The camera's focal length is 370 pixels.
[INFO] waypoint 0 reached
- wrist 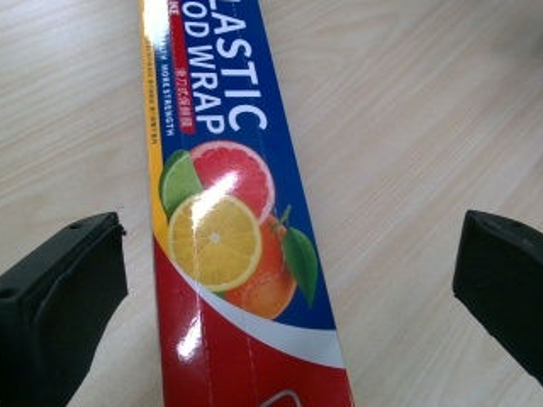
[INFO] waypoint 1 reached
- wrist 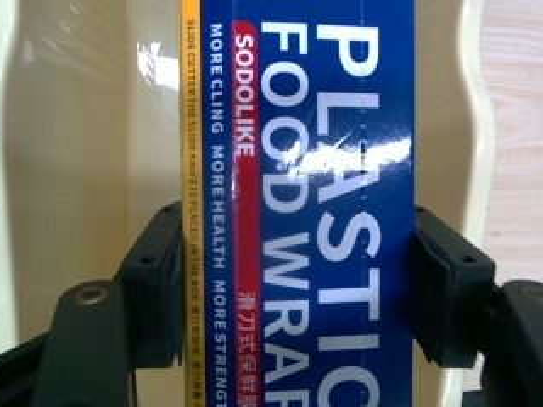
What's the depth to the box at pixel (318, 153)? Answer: 0.084m.
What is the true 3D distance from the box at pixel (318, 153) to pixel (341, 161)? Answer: 0.006m.
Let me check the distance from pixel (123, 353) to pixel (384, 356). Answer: 0.061m.
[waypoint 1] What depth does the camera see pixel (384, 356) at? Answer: 0.088m.
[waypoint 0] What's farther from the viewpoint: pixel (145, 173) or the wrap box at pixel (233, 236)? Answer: Pixel (145, 173).
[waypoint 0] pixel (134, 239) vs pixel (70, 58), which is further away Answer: Pixel (70, 58).
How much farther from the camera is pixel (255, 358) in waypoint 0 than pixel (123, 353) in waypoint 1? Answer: 0.050m.
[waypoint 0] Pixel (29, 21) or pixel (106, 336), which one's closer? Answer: Pixel (106, 336).
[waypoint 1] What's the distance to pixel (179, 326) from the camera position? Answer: 0.080m.
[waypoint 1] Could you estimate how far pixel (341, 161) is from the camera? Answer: 0.085m.
